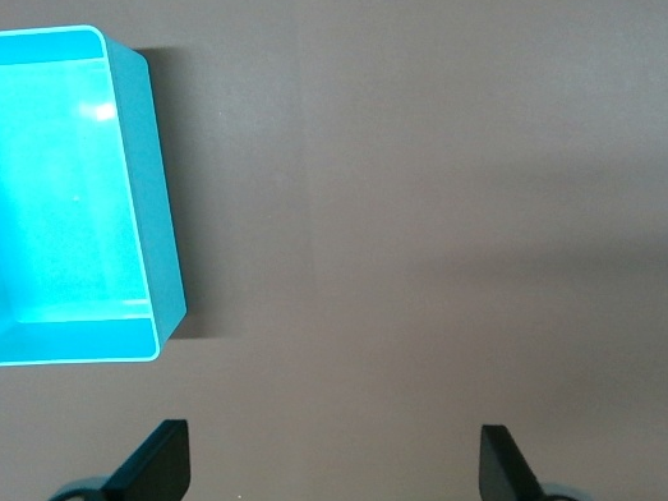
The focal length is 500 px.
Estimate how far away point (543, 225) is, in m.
0.560
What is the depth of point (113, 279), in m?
0.597
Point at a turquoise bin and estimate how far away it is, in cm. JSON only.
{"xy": [69, 275], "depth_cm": 59.8}
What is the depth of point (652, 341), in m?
0.594
